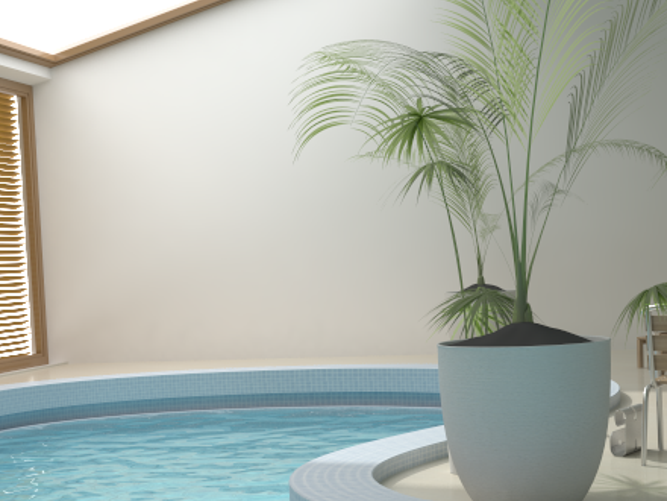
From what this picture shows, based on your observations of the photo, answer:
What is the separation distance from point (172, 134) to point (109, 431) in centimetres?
475

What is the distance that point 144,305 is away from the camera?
1434 centimetres

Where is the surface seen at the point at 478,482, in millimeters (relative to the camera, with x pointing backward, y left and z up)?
(-5025, -546, -870)

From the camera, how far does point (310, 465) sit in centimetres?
595

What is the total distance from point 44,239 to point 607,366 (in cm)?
1043

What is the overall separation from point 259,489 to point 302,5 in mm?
7607

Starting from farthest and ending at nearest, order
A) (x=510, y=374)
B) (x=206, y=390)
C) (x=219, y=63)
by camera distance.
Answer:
(x=219, y=63) > (x=206, y=390) > (x=510, y=374)

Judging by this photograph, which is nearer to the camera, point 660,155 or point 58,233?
point 660,155

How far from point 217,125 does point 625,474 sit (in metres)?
8.95

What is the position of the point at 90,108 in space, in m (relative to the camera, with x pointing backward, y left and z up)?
(-14.46, 2.60, 1.50)

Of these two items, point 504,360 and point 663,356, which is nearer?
point 504,360

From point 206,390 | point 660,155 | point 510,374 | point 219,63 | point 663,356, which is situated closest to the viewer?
point 510,374

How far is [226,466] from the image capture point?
8.25 meters

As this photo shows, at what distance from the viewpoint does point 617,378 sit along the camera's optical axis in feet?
33.6

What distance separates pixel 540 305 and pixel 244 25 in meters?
4.17

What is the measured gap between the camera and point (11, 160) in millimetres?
14536

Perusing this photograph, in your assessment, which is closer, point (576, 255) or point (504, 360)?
point (504, 360)

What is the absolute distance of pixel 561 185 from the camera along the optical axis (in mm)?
13356

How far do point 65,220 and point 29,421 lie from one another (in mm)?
3987

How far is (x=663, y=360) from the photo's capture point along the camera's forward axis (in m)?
6.15

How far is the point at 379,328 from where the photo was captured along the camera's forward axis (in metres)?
13.8

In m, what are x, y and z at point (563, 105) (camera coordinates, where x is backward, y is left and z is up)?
(-13.35, -2.23, 1.39)

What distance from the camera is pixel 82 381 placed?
36.8 feet
